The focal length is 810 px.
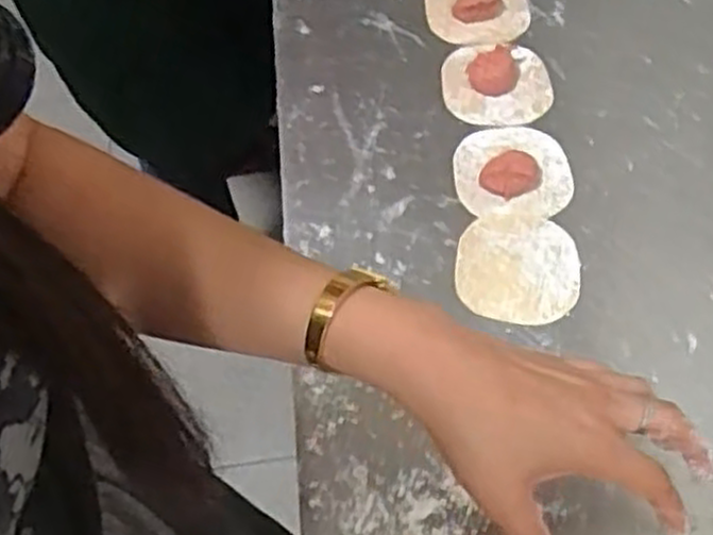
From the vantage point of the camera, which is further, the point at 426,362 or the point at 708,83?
the point at 708,83

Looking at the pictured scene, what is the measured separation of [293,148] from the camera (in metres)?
0.61

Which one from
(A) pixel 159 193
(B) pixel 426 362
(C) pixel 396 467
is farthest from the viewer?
(C) pixel 396 467

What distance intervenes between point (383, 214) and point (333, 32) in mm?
177

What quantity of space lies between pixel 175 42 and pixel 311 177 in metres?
0.32

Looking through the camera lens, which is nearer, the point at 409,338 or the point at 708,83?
the point at 409,338

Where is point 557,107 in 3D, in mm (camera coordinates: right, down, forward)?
(152, -120, 596)

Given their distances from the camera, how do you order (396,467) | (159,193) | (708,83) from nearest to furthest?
(159,193), (396,467), (708,83)

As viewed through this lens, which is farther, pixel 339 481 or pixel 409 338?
pixel 339 481

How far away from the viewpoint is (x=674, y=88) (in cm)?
58.8

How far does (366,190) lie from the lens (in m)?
0.59

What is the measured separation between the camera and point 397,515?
1.558 ft

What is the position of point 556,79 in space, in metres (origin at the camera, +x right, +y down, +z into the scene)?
(0.155, -0.145, 0.608)

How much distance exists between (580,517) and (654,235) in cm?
20.1

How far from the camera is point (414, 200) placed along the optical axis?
574mm

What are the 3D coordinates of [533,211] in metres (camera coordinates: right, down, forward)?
(0.126, -0.039, 0.558)

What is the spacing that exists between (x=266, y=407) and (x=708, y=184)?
882 mm

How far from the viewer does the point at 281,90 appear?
0.65m

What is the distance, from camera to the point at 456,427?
1.117ft

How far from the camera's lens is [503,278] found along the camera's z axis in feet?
1.77

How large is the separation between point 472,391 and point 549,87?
1.112 feet

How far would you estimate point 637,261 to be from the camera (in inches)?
20.87

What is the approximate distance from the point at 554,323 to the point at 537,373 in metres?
0.17
